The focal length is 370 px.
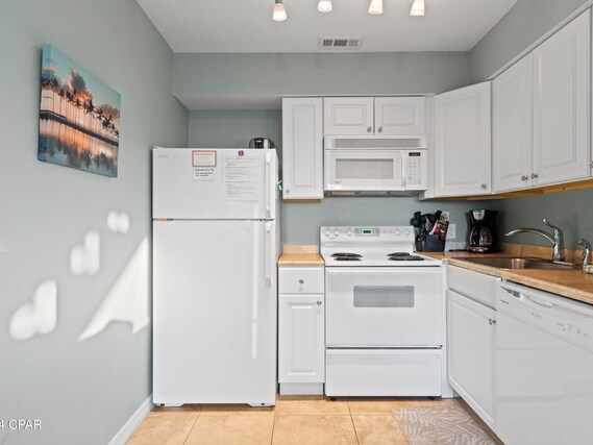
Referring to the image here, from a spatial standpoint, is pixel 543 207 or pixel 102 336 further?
pixel 543 207

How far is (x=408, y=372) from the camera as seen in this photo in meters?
2.40

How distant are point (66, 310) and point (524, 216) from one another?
276 cm

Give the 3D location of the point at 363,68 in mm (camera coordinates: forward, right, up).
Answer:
(2776, 507, 1170)

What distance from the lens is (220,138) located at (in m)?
3.16

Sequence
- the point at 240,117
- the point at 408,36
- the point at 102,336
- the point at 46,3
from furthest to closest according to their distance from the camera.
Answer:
1. the point at 240,117
2. the point at 408,36
3. the point at 102,336
4. the point at 46,3

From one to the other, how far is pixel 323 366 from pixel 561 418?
1352 mm

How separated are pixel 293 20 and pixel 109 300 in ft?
6.52

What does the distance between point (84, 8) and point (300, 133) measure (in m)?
1.53

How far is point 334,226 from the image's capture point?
10.0ft

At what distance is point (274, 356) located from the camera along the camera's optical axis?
7.59 ft

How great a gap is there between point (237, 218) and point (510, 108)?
71.0 inches

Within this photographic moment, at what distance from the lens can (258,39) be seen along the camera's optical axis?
259 cm

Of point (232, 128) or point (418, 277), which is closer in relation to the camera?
point (418, 277)

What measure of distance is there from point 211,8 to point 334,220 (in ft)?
5.77

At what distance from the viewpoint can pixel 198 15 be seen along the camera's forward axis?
7.58 ft

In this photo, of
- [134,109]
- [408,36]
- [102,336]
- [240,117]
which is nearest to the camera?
[102,336]

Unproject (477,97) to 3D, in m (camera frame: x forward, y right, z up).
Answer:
(2.50, 1.24, 0.86)

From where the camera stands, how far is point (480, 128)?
2.48 m

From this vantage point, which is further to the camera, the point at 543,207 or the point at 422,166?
the point at 422,166

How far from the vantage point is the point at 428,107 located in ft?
9.10

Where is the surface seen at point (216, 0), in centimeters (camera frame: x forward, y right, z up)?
(216, -47, 131)

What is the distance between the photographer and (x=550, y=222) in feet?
7.39
